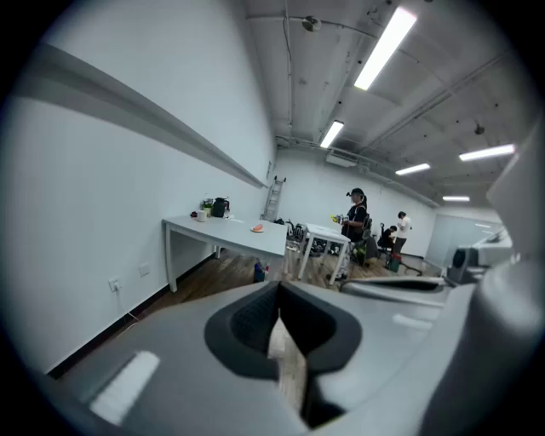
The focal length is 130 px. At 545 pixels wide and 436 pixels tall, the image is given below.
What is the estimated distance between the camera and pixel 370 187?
4.013m

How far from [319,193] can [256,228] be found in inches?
143.03

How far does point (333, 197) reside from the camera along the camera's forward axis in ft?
13.686

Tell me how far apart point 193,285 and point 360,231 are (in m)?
2.189

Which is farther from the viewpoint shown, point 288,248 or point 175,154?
point 288,248

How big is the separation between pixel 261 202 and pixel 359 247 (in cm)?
298.3

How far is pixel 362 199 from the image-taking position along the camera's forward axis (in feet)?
5.602

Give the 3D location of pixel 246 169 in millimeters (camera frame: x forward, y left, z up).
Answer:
(2045, 466, 813)

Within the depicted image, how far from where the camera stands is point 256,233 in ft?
3.562

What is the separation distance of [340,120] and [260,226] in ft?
10.153

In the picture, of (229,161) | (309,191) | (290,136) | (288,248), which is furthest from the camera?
(309,191)

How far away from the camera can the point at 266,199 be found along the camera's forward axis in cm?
437.7

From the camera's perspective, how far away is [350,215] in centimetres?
177.0

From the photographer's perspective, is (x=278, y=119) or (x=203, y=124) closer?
(x=203, y=124)

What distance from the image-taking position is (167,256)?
2.989 ft

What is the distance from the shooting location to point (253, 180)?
2.929 meters

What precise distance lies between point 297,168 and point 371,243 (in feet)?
10.563

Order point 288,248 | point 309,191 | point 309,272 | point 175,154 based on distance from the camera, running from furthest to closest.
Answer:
point 309,191
point 288,248
point 309,272
point 175,154

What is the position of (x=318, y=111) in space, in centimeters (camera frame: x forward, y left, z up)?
(223.4, -94.1, 230.7)

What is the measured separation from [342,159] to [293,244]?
300.0cm

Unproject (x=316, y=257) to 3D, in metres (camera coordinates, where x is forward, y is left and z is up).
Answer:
(2.646, -0.905, -0.849)

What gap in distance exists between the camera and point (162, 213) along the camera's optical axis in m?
0.841

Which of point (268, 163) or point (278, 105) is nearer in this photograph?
point (278, 105)
